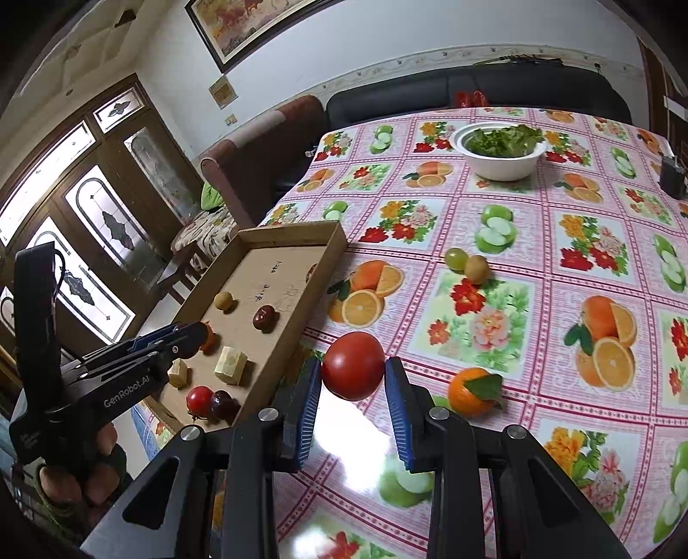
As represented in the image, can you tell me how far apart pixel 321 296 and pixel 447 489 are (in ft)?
0.85

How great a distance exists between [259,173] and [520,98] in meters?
1.46

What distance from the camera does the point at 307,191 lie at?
0.49 metres

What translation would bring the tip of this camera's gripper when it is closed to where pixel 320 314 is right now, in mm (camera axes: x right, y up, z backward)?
(-34, 17, -151)

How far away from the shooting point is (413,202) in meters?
0.34

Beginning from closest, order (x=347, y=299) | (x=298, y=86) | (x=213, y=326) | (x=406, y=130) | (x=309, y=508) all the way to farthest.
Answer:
(x=309, y=508), (x=347, y=299), (x=213, y=326), (x=406, y=130), (x=298, y=86)

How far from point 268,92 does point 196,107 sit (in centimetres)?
106.0

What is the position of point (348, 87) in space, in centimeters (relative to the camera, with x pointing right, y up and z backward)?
(-2.2, 144.1, -140.8)

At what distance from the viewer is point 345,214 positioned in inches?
15.38

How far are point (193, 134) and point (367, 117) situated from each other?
2.33 metres

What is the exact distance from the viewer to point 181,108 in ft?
6.43

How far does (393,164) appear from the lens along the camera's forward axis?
1.450 feet

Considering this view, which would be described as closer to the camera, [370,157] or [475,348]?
[475,348]

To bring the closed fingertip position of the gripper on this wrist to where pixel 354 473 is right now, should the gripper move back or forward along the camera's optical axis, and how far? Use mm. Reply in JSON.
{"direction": "forward", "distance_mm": 33}

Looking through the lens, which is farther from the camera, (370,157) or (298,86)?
(298,86)

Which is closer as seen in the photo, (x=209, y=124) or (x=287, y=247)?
(x=287, y=247)

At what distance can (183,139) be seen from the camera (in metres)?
2.36

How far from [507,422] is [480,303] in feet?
0.35

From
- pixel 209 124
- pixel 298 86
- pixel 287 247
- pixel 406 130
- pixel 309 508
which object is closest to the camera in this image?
pixel 309 508

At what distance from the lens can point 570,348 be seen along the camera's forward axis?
153 millimetres

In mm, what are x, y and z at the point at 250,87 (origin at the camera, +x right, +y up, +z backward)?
(-853, 1778, -1607)

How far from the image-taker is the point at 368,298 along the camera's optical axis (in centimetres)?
26.9

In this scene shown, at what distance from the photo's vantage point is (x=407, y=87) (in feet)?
3.66

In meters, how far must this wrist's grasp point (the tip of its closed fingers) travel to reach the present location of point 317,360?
0.02

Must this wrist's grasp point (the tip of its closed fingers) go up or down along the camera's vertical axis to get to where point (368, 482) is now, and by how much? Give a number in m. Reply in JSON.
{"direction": "down", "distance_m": 0.096}

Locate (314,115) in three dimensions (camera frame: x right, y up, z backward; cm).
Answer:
(-25.5, 125.2, -152.0)

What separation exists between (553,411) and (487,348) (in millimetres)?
76
